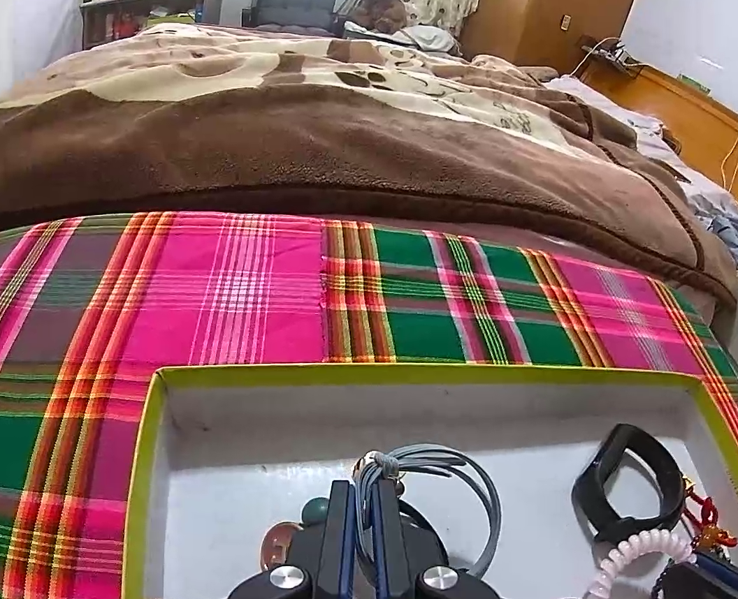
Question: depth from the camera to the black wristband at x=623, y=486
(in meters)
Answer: 0.168

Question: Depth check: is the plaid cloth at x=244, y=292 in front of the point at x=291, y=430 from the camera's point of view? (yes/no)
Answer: no

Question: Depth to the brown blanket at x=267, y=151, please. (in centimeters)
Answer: 53.7

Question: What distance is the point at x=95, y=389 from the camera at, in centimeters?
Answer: 15.4

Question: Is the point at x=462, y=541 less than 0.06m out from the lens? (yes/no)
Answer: no

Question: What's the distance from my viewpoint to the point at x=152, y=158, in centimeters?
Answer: 48.1

